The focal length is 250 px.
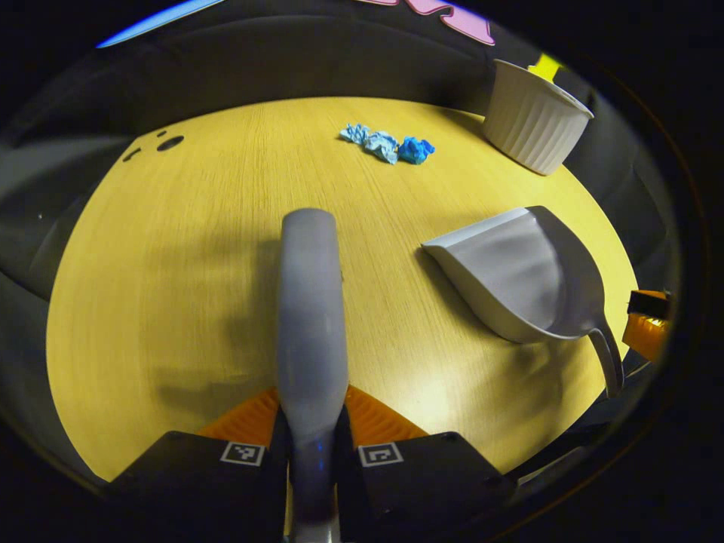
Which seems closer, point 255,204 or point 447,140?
point 255,204

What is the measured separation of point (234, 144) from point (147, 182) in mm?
142

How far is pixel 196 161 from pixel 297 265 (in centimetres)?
26.8

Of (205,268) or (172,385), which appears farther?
(205,268)

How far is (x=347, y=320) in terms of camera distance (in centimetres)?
17.4

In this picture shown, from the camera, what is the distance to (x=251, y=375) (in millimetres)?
137

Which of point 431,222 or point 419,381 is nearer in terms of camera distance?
point 419,381

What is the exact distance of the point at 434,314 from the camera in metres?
0.188

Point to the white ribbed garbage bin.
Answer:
(533, 118)

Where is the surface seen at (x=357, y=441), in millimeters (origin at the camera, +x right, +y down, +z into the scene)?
(3, 79, 77)

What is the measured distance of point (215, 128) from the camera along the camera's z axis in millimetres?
287

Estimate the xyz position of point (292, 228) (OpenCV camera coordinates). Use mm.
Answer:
(-43, -31, 145)

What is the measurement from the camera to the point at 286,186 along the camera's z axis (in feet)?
0.755

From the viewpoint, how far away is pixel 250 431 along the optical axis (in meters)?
0.074

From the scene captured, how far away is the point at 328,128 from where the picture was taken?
305 millimetres

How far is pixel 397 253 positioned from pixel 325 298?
10.5cm

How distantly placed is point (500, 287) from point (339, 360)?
17.9 centimetres

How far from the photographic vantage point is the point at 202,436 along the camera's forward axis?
0.186 feet

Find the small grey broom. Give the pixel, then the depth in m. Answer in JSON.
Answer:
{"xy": [311, 317], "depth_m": 0.117}
